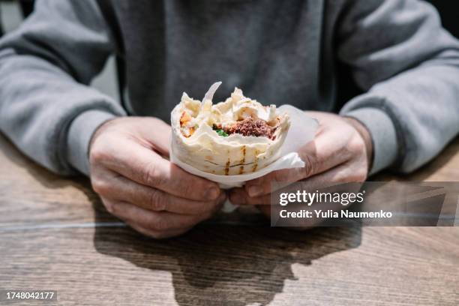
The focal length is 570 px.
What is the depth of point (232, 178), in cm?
41.4
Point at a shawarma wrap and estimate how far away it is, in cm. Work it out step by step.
Location: (226, 133)
Opposite edges: (172, 130), (285, 137)
Size in the image = √((285 − 172)² + (137 − 130)²) = 113 px
Real size ≈ 8.0 cm
Distance from the camera = focal length × real size / size in the image = 570 × 8.0 / 113 = 40.4 cm
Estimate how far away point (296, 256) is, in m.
0.445
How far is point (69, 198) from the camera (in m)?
0.511
